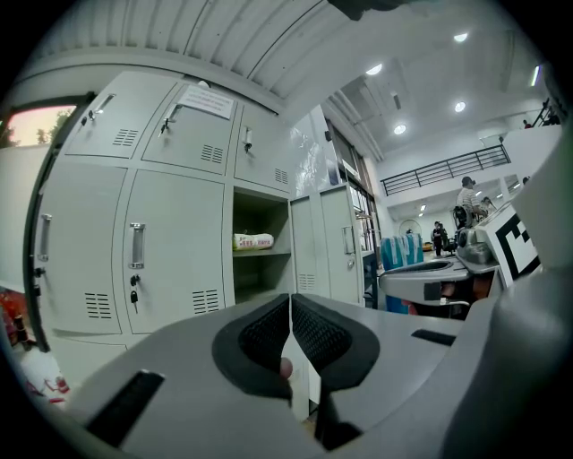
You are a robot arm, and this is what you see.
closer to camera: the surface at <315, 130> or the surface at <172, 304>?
The surface at <172, 304>

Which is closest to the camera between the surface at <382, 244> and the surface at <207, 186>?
The surface at <207, 186>

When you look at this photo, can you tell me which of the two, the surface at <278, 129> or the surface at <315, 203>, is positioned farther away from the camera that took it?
The surface at <278, 129>

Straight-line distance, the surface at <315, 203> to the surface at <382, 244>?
1.169 m

